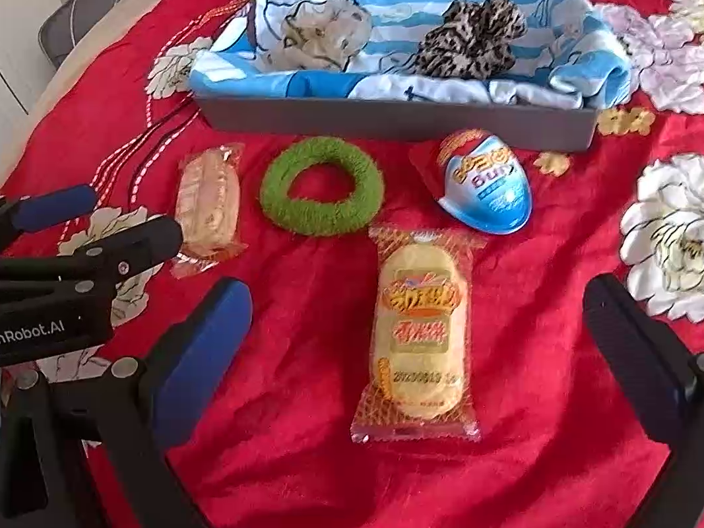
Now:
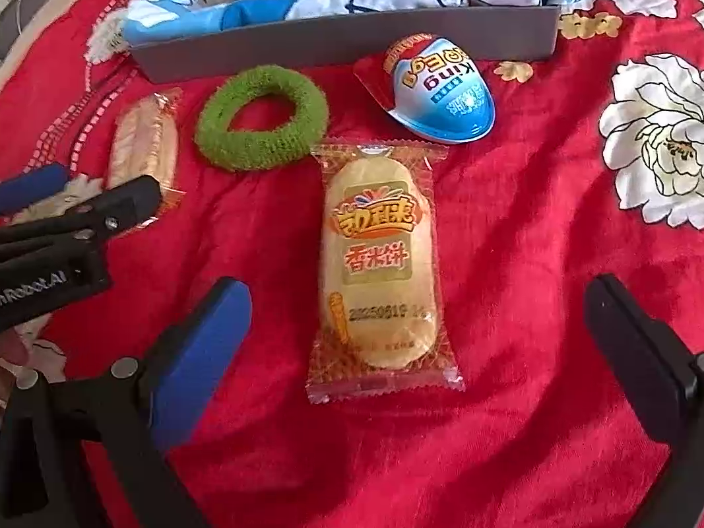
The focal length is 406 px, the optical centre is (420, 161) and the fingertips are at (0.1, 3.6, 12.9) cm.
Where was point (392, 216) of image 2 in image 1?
[436, 299]
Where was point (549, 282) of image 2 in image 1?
[560, 360]
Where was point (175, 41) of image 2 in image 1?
[241, 99]
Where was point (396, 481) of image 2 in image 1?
[414, 509]
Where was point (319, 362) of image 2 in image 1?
[364, 410]
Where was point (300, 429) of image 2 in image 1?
[339, 461]
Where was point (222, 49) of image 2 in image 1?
[285, 112]
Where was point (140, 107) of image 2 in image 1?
[205, 157]
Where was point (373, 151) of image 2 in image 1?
[424, 238]
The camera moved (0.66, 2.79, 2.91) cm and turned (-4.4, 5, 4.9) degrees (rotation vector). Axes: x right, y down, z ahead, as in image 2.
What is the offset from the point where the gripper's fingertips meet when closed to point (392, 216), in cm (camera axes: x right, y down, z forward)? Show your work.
In image 1: (436, 299)
Lens distortion: too large to triangulate
Estimated depth: about 15.2 cm
Right of the camera = (x - centre x) * depth / focal length = (392 - 420) * 15.2 / 406 = -1.0 cm
Down from the camera = (y - centre y) * depth / focal length = (216 - 161) * 15.2 / 406 = 2.1 cm
From the fingertips = (right, down, depth) - fingertips = (-1.0, 2.1, 15.2) - (0.1, 3.6, 12.9) = (-1.1, -1.5, 2.3) cm
Between the fingers? no
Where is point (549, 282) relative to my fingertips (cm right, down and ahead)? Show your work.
In image 1: (560, 360)
Lens distortion: too large to triangulate
Estimated depth: about 15.6 cm
Right of the camera: about 5.3 cm
Down from the camera: about 5.0 cm
From the fingertips = (right, down, depth) - fingertips = (5.3, 5.0, 15.6) - (0.1, 3.6, 12.9) = (5.2, 1.4, 2.7) cm
Between the fingers? no
